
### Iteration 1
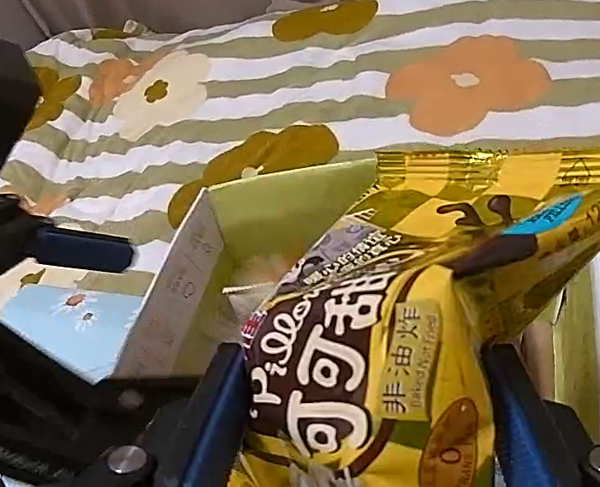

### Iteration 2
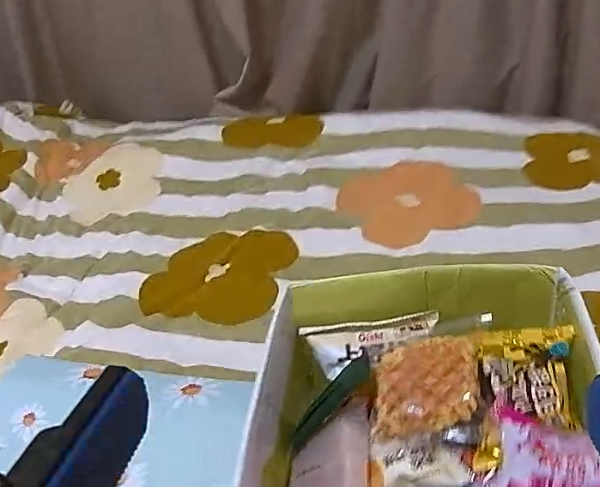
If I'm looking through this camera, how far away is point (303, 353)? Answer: 492 mm
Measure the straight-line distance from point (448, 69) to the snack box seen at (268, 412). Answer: 1329 mm
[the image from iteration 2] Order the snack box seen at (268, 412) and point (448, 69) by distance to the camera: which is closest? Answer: the snack box seen at (268, 412)
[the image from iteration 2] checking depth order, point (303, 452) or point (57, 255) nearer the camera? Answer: point (303, 452)
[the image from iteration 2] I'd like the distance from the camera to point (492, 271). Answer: 470 mm
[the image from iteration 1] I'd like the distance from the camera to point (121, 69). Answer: 1457 mm
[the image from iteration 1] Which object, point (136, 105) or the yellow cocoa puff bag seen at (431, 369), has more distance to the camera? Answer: point (136, 105)
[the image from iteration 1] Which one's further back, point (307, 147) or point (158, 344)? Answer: point (307, 147)
